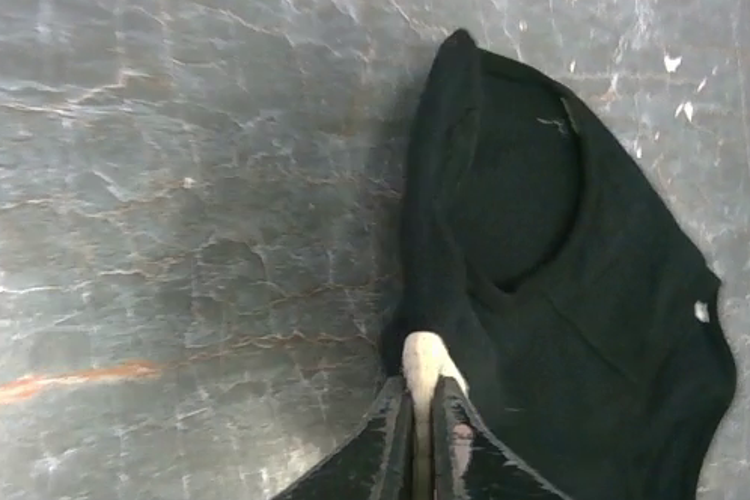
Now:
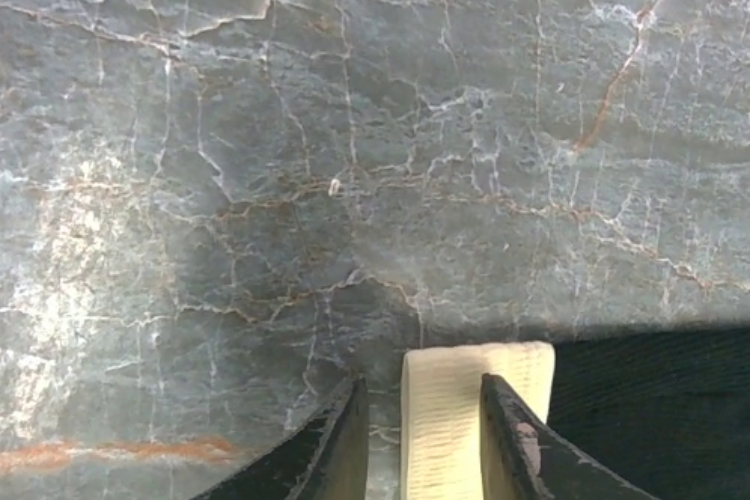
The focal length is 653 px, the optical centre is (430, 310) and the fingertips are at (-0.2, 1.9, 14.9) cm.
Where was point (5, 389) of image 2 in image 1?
out of view
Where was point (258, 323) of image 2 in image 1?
[154, 277]
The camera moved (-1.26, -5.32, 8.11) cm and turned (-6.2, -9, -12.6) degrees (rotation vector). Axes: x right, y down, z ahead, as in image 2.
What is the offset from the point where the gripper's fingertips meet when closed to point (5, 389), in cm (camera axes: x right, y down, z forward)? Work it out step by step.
Match in image 1: out of view, so can't triangulate
Depth by eye ≈ 13.0 cm
Right of the camera = (x − centre x) × depth / focal length = (5 − 430) × 13.0 / 653 = -8.5 cm
Down from the camera = (y − centre y) × depth / focal length = (389 − 310) × 13.0 / 653 = 1.6 cm
From the fingertips = (right, down, depth) − fingertips = (-8.5, 1.6, 13.0) − (-0.2, 1.9, 14.9) = (-8.3, -0.3, -1.9) cm
Between the fingers? no
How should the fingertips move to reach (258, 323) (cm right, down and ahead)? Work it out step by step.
Match in image 1: (154, 277)
Lens distortion: small
Corrected for the turn = (154, 277) rotated by (6.2, 9, 12.6) degrees = (285, 163)
Parallax in y = 163 − 323 = -160 px
Pixels from centre = 163 − 310 = -147 px
Depth = (focal length × move down − pixels from centre × move ahead) / parallax = (653 × (-5.32) − (-147) × 8.11) / (-160) = (-3473.96 − (-1192.17)) / (-160) = -2281.79 / (-160) = 14.3 cm
Right of the camera = (x − centre x) × depth / focal length = (258 − 430) × 14.3 / 653 = -3.8 cm
Down from the camera = (y − centre y) × depth / focal length = (323 − 310) × 14.3 / 653 = 0.3 cm
From the fingertips = (right, down, depth) − fingertips = (-3.8, 0.3, 14.3) − (-0.2, 1.9, 14.9) = (-3.6, -1.6, -0.6) cm
Between the fingers? maybe
